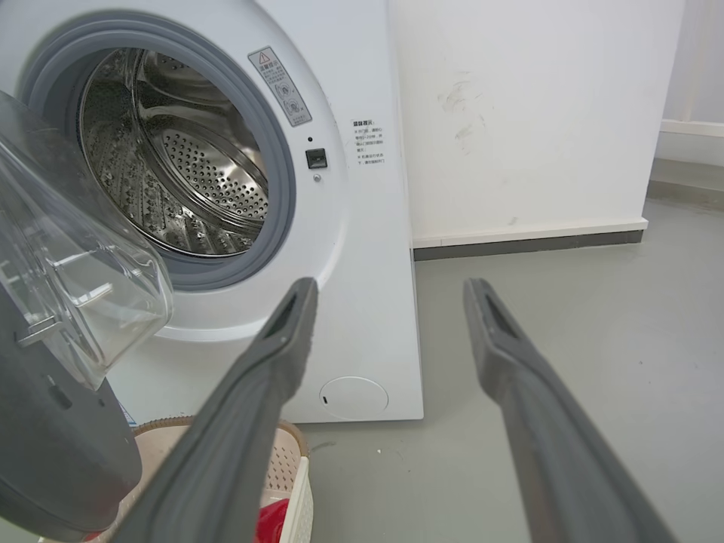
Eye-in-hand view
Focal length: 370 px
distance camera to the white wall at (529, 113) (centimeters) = 91
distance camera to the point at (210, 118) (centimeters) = 80
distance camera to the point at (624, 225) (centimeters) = 102
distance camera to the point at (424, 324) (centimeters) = 90
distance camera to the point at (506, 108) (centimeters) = 92
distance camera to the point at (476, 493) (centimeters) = 56
